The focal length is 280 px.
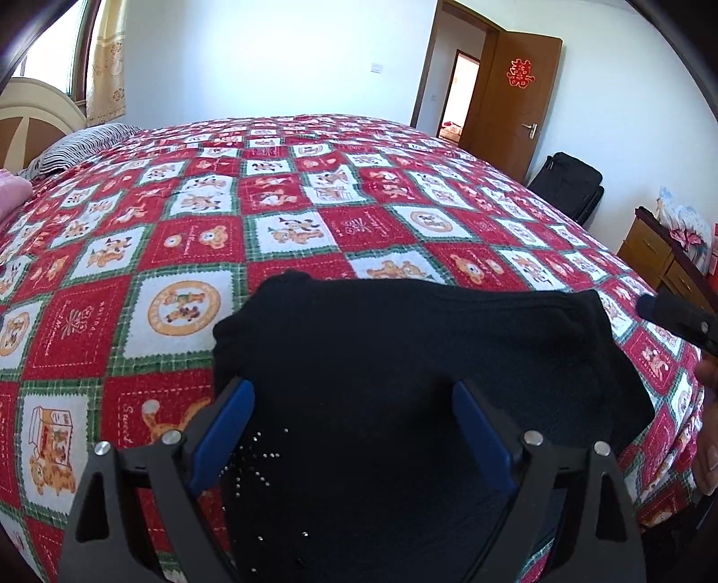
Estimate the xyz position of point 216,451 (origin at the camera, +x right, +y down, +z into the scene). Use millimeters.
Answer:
(-42, 46, 70)

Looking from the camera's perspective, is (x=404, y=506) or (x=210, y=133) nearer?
(x=404, y=506)

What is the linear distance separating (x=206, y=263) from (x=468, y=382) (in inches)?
7.85

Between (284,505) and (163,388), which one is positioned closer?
(284,505)

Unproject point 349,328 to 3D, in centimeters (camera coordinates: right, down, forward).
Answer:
(0.0, 1.1, 13.7)

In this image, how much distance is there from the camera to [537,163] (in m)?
1.820

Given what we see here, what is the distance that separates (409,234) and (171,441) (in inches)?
10.85

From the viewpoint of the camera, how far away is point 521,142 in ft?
5.987

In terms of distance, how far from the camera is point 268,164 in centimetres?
42.0

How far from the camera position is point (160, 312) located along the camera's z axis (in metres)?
0.150

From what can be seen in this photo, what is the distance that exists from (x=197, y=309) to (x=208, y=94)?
2.269 m

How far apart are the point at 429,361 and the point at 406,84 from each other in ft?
8.681

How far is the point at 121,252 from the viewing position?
0.187m

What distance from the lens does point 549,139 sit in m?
1.627

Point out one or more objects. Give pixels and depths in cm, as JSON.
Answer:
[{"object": "black pants", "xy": [404, 358], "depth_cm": 13.2}]

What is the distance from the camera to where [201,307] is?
0.535 ft

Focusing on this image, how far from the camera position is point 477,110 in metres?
2.152

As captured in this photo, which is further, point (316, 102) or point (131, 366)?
point (316, 102)
